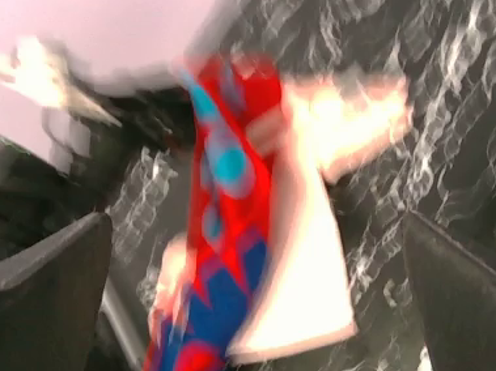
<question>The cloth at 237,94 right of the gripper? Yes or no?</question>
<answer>no</answer>
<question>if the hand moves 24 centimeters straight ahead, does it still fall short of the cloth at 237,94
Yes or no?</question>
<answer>yes</answer>
